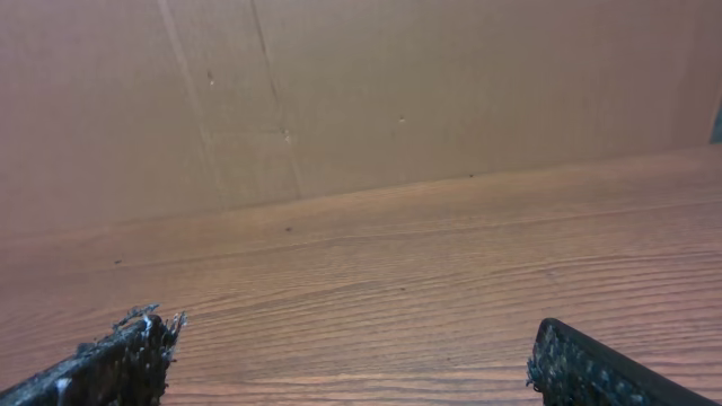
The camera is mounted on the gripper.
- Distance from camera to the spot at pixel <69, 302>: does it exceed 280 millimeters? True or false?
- True.
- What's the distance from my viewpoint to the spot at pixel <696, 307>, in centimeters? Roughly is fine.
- 30 centimeters.
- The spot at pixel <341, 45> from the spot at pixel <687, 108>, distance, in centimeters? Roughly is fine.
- 52 centimeters.
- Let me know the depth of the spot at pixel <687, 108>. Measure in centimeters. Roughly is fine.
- 53 centimeters.
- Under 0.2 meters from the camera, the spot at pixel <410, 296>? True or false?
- False.
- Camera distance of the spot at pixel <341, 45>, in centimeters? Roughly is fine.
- 54 centimeters.
